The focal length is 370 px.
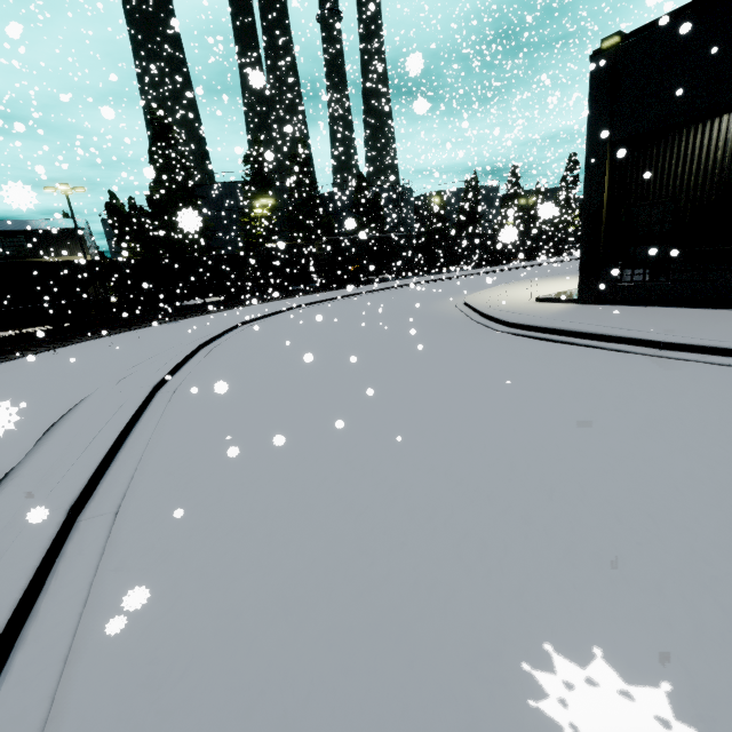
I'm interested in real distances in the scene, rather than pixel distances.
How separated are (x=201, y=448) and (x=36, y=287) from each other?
23.4 m

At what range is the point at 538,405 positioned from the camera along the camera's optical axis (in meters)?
6.05

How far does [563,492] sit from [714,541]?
1.17 metres

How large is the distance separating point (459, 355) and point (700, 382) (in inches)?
183

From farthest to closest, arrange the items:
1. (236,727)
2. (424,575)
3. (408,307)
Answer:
(408,307)
(424,575)
(236,727)

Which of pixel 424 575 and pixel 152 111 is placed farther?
pixel 152 111

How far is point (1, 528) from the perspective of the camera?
3.79 m

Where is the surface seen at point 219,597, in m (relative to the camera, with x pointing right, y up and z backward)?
(-1.23, -1.93, -3.05)

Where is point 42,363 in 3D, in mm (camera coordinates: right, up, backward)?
(-11635, 103, -13180)

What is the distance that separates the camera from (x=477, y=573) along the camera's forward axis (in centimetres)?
302

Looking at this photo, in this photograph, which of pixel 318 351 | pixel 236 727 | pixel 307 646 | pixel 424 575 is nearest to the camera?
pixel 236 727

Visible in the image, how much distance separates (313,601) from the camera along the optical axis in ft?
9.61

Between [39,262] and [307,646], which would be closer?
[307,646]

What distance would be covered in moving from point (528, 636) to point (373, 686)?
1.09 m

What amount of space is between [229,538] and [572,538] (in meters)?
3.28

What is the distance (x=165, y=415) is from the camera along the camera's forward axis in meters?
7.38

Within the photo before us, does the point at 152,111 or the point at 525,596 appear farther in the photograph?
the point at 152,111

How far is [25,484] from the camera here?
4.61 metres

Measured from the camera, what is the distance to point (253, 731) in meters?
2.13

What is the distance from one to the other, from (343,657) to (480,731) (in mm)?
915

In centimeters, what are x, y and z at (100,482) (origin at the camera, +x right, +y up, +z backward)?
(-364, -159, -500)

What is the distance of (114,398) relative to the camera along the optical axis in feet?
26.2

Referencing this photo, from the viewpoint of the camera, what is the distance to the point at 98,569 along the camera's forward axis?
3.50 m
